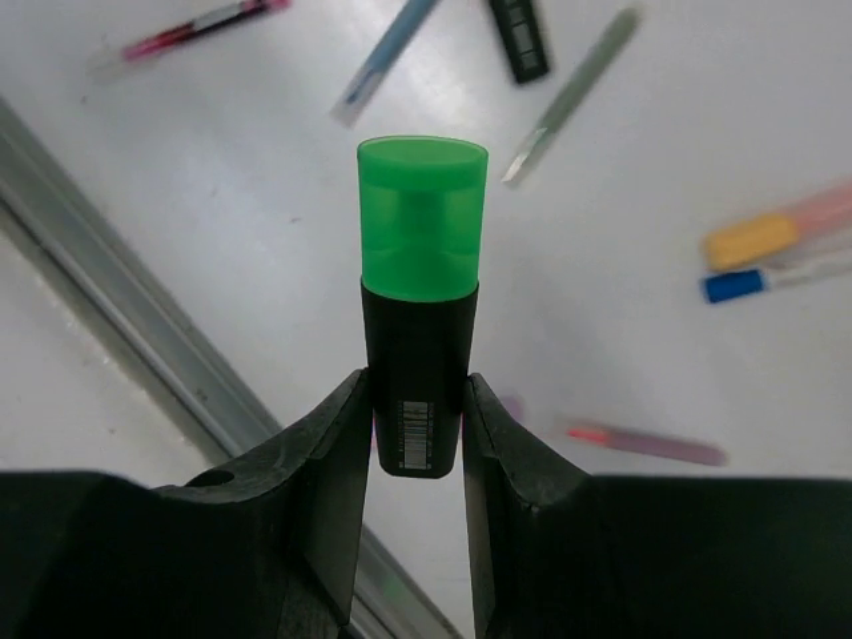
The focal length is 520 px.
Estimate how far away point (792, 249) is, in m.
0.31
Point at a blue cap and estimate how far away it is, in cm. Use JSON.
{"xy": [726, 286], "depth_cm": 31.4}
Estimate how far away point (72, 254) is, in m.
0.37
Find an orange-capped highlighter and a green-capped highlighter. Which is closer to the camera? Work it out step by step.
Orange-capped highlighter: at (823, 213), depth ≈ 30.6 cm
Green-capped highlighter: at (421, 183), depth ≈ 9.9 cm
Compare the depths: 9.9 < 30.6
Closer to the camera: green-capped highlighter
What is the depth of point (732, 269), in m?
0.32
